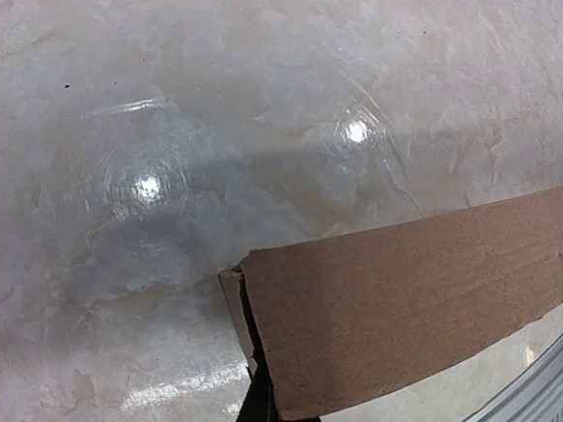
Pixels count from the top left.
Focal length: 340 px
(1) In terms of distance to the camera, which is greater: the box at (x=416, y=302) or point (x=530, y=135)?
Solution: Point (x=530, y=135).
(2) How far is it from point (x=54, y=383) over to the box at (x=416, y=302)?
Solution: 19.7 cm.
(3) Tell me the distance between point (x=304, y=318) and point (x=61, y=285).
Solution: 14.9 cm.
(4) Point (x=61, y=285) and point (x=304, y=318): which one is nearer to the camera?
Solution: Point (x=304, y=318).
(5) Depth estimate for point (x=54, y=383), please.
Solution: 15.1 cm.
